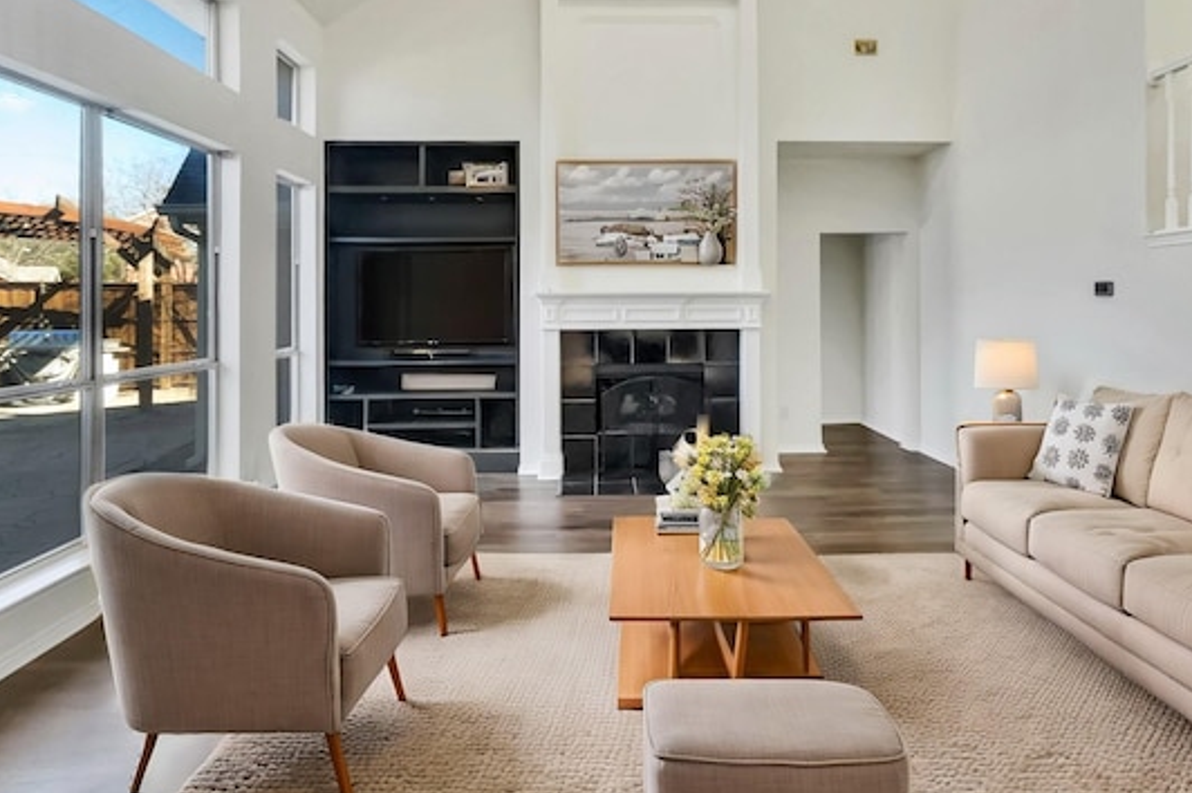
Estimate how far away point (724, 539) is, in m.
2.768
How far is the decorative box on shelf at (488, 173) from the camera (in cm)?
614.8
